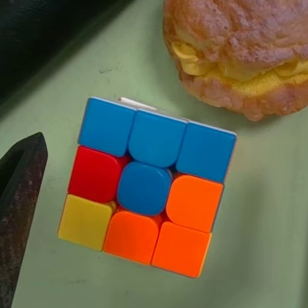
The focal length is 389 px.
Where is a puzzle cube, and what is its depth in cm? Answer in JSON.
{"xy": [147, 185], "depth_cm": 14.1}
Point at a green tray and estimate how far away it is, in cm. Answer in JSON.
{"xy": [259, 303], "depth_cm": 19.7}
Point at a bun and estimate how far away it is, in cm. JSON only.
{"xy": [257, 26], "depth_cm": 12.9}
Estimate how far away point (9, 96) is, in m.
0.183
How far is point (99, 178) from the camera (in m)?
0.142
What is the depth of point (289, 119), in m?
0.185
